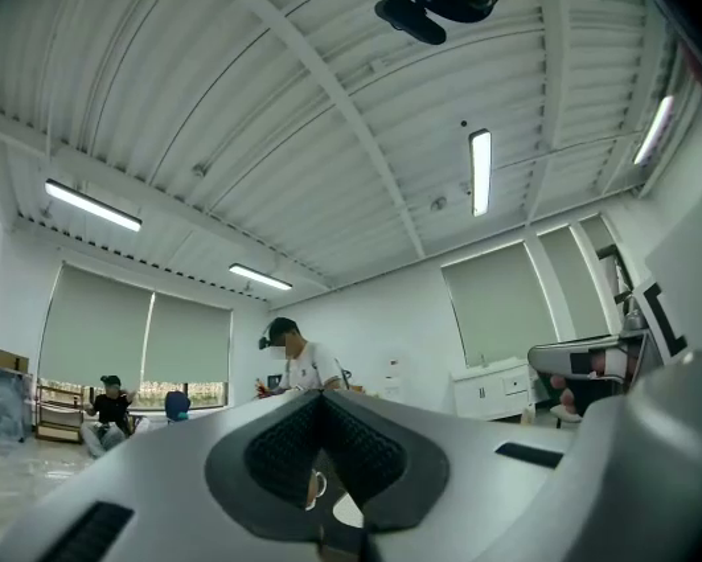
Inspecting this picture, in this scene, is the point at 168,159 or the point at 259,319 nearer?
the point at 168,159

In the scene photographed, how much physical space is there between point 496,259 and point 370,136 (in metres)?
2.97

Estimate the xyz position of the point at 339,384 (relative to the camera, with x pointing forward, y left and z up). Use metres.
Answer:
(1.009, 0.055, -0.563)

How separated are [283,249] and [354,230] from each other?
3.620 ft

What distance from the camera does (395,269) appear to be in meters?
3.79

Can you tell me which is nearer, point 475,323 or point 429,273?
point 475,323

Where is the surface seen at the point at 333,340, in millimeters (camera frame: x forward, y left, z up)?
(3857, 329, -1189)

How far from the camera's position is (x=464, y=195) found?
7.863 feet

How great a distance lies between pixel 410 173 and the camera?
2015mm

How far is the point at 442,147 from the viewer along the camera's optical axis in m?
1.74

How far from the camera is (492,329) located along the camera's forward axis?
2819mm

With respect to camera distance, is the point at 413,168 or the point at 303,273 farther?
the point at 303,273

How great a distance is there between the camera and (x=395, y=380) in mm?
2883

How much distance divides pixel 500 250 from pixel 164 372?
20.549 feet

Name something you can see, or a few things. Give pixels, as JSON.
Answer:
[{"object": "small cup", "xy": [320, 484]}]

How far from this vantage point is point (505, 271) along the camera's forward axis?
2980mm

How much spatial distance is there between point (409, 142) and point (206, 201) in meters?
2.16

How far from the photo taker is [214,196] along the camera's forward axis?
1746 millimetres
